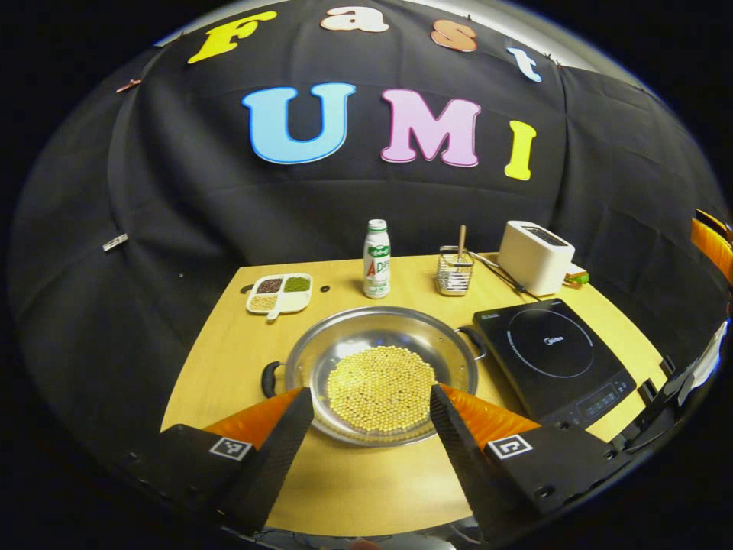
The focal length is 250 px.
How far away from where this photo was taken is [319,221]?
0.78 meters

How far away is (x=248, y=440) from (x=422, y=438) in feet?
0.83

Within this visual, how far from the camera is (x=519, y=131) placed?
666 millimetres

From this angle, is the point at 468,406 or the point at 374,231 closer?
the point at 468,406

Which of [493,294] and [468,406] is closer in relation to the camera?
[468,406]

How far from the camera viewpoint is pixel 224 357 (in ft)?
1.32

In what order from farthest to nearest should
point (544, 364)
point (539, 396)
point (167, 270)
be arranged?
point (167, 270) → point (544, 364) → point (539, 396)

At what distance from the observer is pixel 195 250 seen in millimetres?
694

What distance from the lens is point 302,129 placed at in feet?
1.95

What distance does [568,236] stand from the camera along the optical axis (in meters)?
0.90

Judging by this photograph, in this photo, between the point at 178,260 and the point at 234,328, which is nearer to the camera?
the point at 234,328

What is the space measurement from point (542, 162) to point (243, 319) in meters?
1.28

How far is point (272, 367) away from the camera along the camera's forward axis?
1.073 ft

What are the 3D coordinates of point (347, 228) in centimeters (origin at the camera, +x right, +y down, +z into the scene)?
(-6.6, -17.9, 81.5)

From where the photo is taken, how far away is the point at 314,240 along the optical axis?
0.81m

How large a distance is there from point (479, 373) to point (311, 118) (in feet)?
2.77

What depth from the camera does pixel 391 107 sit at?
604 millimetres

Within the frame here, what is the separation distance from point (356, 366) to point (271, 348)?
17.7 centimetres

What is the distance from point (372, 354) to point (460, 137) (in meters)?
0.82

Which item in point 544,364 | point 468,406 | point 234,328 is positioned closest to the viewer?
point 468,406

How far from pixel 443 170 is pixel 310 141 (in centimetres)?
45.6

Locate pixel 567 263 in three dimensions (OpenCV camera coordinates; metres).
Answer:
(0.536, -0.040, 0.488)

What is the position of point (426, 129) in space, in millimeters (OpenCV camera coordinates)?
(198, -550, 661)
